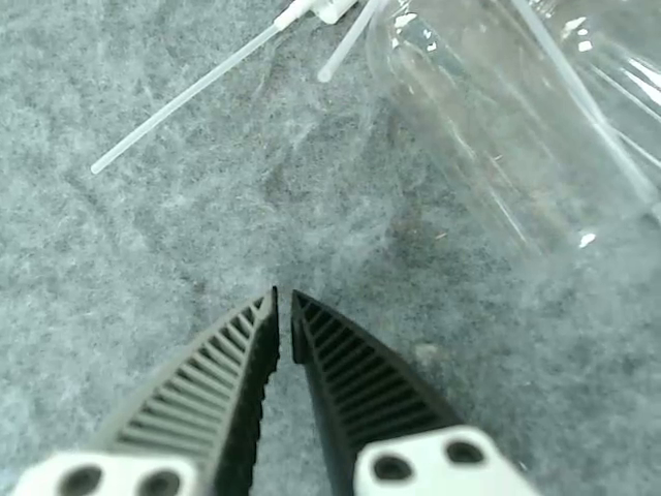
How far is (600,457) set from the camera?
0.129m

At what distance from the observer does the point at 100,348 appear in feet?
0.472

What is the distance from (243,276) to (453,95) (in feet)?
0.295

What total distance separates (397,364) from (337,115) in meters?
0.089

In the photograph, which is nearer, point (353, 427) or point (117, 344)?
point (353, 427)

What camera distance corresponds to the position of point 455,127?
15.0 centimetres

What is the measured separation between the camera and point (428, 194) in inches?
5.78

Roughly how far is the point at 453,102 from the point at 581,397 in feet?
0.318

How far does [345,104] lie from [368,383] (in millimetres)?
96

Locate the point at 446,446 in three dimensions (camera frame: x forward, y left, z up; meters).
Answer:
(0.075, -0.019, -0.031)

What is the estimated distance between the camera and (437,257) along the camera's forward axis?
0.468 ft

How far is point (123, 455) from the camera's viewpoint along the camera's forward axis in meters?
0.077

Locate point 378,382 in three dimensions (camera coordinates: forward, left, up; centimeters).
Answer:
(9.5, -1.0, -2.7)

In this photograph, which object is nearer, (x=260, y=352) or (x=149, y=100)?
(x=260, y=352)

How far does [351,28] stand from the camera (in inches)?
6.31

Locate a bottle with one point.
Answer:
(496, 134)

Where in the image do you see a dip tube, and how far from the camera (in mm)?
[186,98], 159 mm

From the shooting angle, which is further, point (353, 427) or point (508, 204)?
point (508, 204)

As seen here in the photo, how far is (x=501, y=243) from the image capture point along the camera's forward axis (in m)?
0.142
